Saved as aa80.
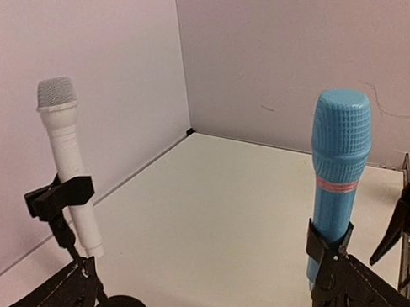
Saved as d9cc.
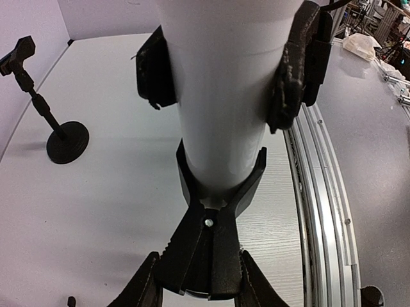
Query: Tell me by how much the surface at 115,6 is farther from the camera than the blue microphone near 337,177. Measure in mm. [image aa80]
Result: The surface at 115,6 sits 477 mm further back.
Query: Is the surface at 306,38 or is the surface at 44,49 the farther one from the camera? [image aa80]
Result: Farther: the surface at 306,38
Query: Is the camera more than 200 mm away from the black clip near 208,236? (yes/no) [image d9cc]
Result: No.
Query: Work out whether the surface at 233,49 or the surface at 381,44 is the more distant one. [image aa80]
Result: The surface at 233,49 is further.
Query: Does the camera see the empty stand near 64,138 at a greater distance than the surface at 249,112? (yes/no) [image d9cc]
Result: Yes.
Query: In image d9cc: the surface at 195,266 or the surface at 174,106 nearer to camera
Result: The surface at 195,266.
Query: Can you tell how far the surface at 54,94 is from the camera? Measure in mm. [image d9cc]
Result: Estimated at 528 mm.
